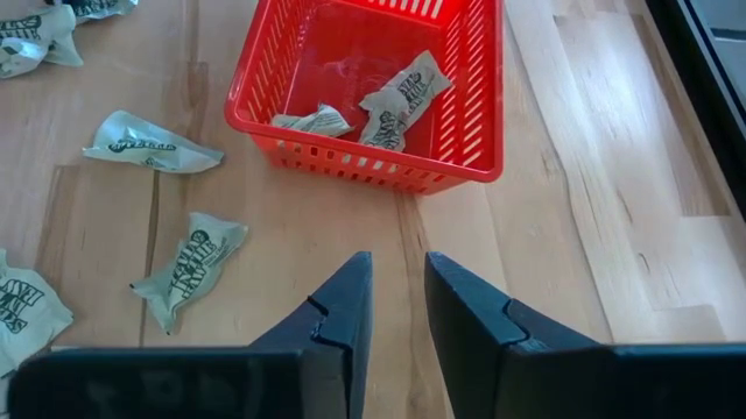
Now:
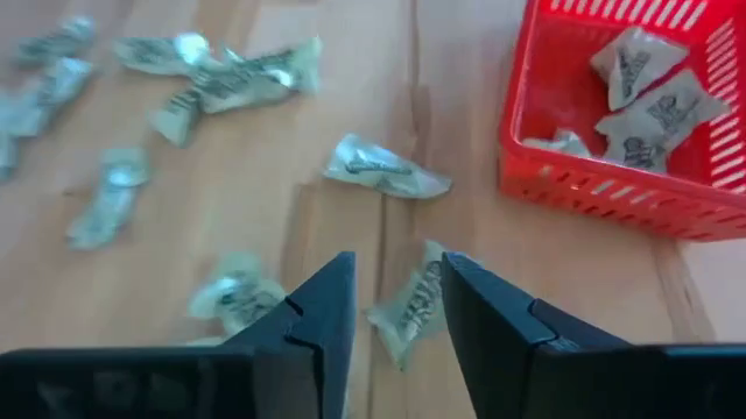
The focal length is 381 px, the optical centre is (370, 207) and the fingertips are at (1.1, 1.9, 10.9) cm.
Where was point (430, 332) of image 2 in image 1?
[197, 296]
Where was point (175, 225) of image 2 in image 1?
out of view
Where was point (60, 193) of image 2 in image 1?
out of view
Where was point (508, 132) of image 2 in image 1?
[233, 114]
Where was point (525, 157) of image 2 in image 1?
[266, 135]
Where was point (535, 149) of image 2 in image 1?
[275, 128]
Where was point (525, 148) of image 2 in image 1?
[264, 127]
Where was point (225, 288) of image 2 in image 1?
out of view
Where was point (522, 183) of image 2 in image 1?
[278, 155]
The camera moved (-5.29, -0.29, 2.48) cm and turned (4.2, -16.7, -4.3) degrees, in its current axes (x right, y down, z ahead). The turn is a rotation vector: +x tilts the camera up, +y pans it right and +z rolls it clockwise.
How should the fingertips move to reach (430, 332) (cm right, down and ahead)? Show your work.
Same point in image 1: (197, 296)
Lens distortion: small
Without the rotation = (197, 296) rotated by (-4.2, 16.7, 4.3) degrees = (310, 309)
Disparity in x = 310 - 430 = -120 px
Pixels from centre = 310 - 370 = -60 px
Depth = (focal length * move right - pixels from centre * move ahead) / disparity = (381 * (-5.29) - (-60) * 2.48) / (-120) = (-2015.49 - (-148.8)) / (-120) = -1866.69 / (-120) = 15.6 cm
Right of the camera = (x - centre x) * depth / focal length = (430 - 370) * 15.6 / 381 = 2.5 cm
Down from the camera = (y - centre y) * depth / focal length = (332 - 207) * 15.6 / 381 = 5.1 cm
Offset = (right, down, depth) - fingertips = (2.5, 5.1, 15.6) - (1.1, 1.9, 10.9) = (1.4, 3.2, 4.7) cm
If I closed now, would that point be between the fingertips? no
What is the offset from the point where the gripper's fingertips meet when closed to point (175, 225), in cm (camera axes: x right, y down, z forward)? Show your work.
Same point in image 1: out of view, so can't triangulate
Estimated depth ≈ 18.3 cm
Right of the camera = (x - centre x) * depth / focal length = (175 - 370) * 18.3 / 381 = -9.4 cm
Down from the camera = (y - centre y) * depth / focal length = (225 - 207) * 18.3 / 381 = 0.9 cm
Offset = (right, down, depth) - fingertips = (-9.4, 0.9, 18.3) - (1.1, 1.9, 10.9) = (-10.5, -1.0, 7.4) cm
If I closed now, would that point be between the fingertips? no
